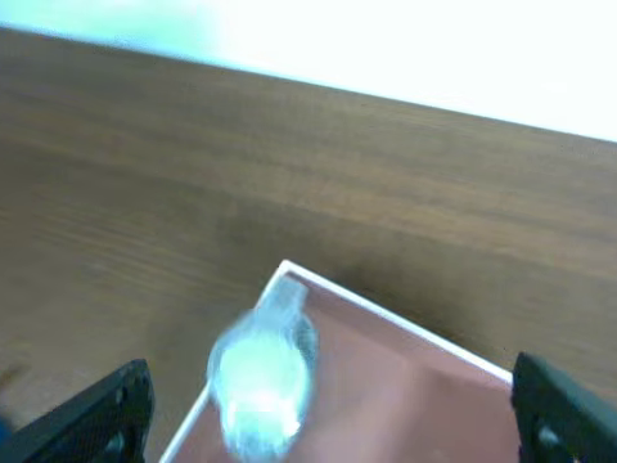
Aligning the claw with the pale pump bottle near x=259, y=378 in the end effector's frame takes 2.3 cm left and 5.2 cm down.
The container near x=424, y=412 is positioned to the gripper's right.
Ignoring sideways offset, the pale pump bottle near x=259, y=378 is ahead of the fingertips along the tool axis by 5.5 cm.
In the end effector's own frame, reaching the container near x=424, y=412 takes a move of 8.0 cm right, 18.0 cm down and 15.4 cm forward.
